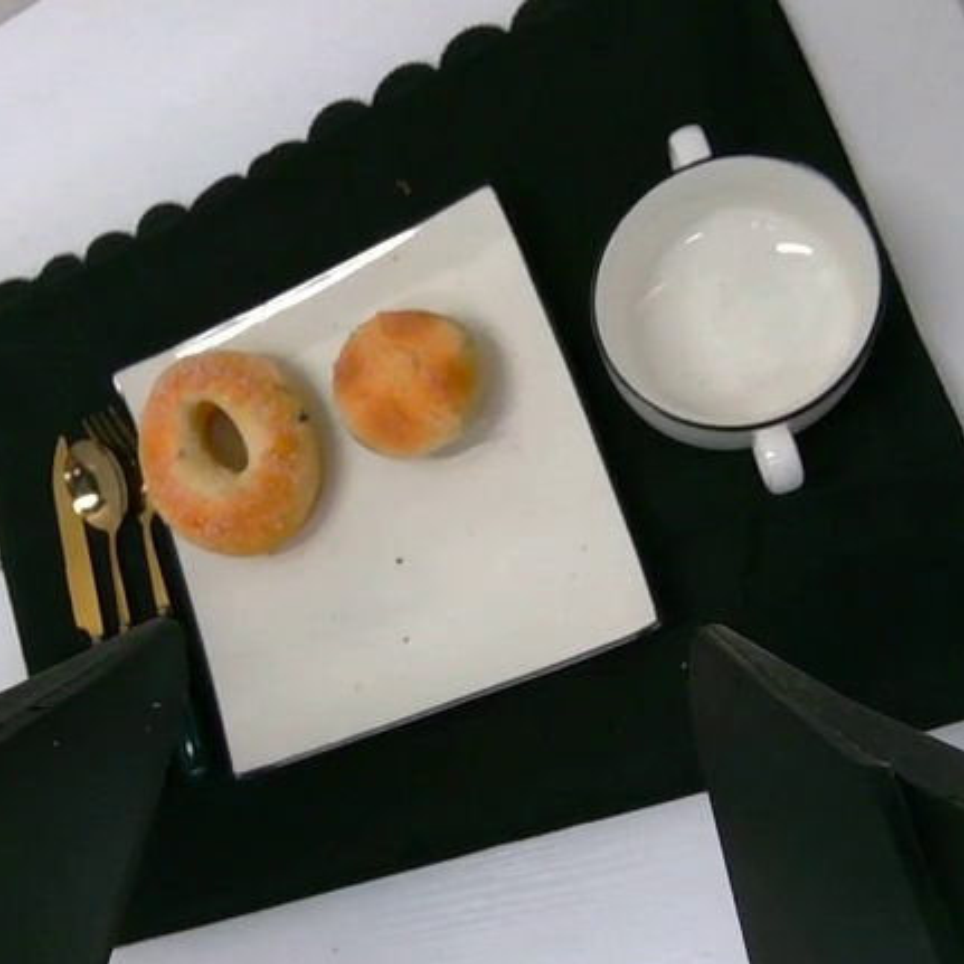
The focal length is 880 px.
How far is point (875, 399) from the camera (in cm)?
35.1
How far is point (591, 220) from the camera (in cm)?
39.6
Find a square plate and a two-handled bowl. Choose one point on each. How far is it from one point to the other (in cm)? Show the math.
Square plate: pixel (428, 602), depth ≈ 39.8 cm
Two-handled bowl: pixel (739, 305), depth ≈ 36.8 cm
Offset in the image plane ≈ 18.3 cm
Depth offset = 39.8 − 36.8 = 3.0 cm
Total distance = √(offset in the image plane² + depth offset²) = √(18.3² + 3.0²) = 18.5 cm
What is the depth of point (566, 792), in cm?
37.6
